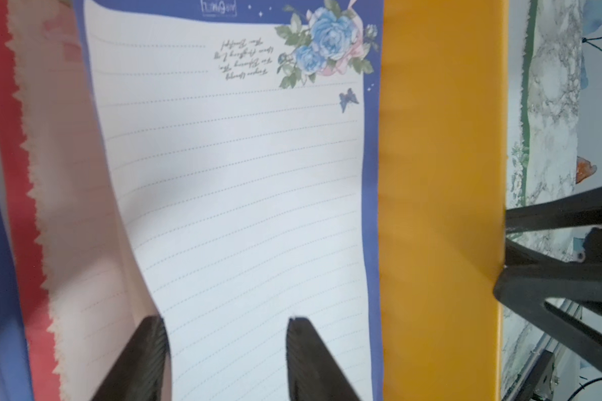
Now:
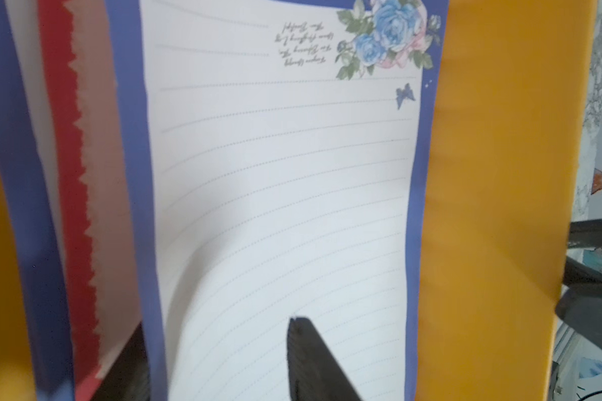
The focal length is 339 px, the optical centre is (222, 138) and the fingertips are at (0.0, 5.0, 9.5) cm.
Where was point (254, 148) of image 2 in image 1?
[202, 155]
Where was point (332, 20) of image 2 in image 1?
[270, 35]
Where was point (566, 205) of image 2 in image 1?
[501, 194]
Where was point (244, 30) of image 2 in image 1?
[182, 51]
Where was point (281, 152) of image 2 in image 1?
[225, 160]
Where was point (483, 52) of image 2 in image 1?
[414, 57]
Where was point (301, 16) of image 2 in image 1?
[239, 34]
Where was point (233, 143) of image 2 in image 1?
[180, 150]
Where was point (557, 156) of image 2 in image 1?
[484, 149]
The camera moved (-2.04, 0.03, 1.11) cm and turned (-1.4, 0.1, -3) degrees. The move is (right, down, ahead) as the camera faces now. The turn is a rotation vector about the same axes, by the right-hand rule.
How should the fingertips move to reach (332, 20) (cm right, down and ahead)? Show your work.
Match in image 1: (270, 35)
Lens distortion: small
With the camera's turn undone = (270, 35) rotated by (1.4, -0.1, 3) degrees = (275, 29)
Disparity in x = 275 − 332 = -57 px
Pixels from centre = 275 − 222 = 53 px
Depth = (focal length × move right − pixels from centre × move ahead) ÷ disparity = (339 × (-2.04) − 53 × 1.11) ÷ (-57) = (-691.56 − 58.83) ÷ (-57) = -750.39 ÷ (-57) = 13.2 cm
Right of the camera ≈ 4.2 cm
Down from the camera ≈ -4.3 cm
From the fingertips = (right, down, depth) − fingertips = (4.2, -4.3, 13.2) − (0.0, 5.0, 9.5) = (4.2, -9.3, 3.7) cm
If I closed now, would that point be between the fingertips? no
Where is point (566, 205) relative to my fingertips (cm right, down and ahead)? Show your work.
Match in image 1: (501, 194)
Lens distortion: small
With the camera's turn undone = (501, 194) rotated by (1.4, -0.1, 3) degrees = (496, 200)
Disparity in x = 496 − 566 = -70 px
Pixels from centre = 496 − 222 = 274 px
Depth = (focal length × move right − pixels from centre × move ahead) ÷ disparity = (339 × (-2.04) − 274 × 1.11) ÷ (-70) = (-691.56 − 304.14) ÷ (-70) = -995.7 ÷ (-70) = 14.2 cm
Right of the camera ≈ 14.4 cm
Down from the camera ≈ 2.6 cm
From the fingertips = (right, down, depth) − fingertips = (14.4, 2.6, 14.2) − (0.0, 5.0, 9.5) = (14.4, -2.4, 4.7) cm
If I closed now, would that point be between the fingertips? no
